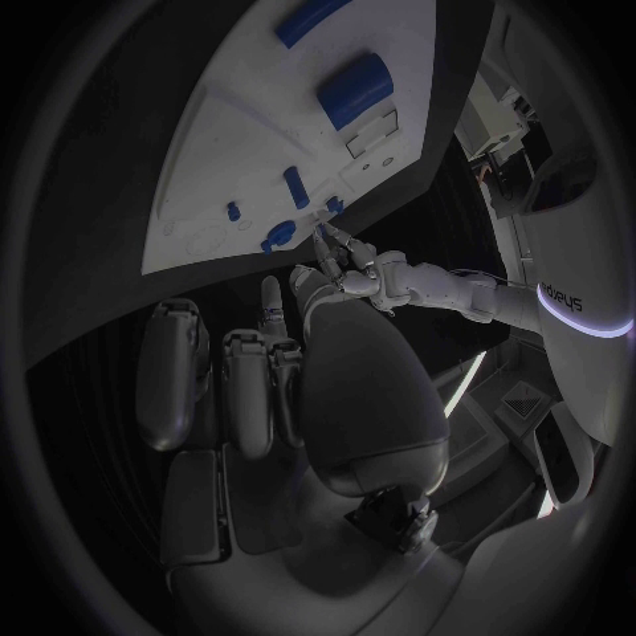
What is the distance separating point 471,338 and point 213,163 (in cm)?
180.7

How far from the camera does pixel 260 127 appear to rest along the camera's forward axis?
0.351ft

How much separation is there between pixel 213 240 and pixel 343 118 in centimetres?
22.0

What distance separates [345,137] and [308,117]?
0.051 m

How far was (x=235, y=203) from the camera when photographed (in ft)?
0.572

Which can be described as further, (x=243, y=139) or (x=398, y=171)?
(x=398, y=171)

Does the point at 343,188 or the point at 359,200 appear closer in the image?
the point at 343,188

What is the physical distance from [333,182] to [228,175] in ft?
0.611

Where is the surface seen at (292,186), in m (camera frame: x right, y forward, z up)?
(-0.024, 0.174, 0.114)

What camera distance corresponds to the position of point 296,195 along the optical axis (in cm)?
17.4

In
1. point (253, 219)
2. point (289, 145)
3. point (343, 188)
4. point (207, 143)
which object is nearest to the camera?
point (207, 143)

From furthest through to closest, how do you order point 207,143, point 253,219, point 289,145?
1. point 253,219
2. point 289,145
3. point 207,143

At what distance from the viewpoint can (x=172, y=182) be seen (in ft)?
0.323

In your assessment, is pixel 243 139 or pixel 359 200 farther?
pixel 359 200

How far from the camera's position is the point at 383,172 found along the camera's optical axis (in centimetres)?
29.9

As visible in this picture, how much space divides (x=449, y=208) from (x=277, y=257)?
1361 millimetres

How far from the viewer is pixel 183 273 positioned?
0.264 metres

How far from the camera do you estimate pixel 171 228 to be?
0.511ft

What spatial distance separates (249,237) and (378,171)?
26.5cm

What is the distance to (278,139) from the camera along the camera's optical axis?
12.8cm

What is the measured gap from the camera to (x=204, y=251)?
0.801 ft

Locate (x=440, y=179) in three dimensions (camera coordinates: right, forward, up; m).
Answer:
(0.971, 1.002, 0.837)

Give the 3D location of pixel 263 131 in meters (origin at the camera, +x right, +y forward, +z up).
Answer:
(-0.042, 0.112, 0.121)
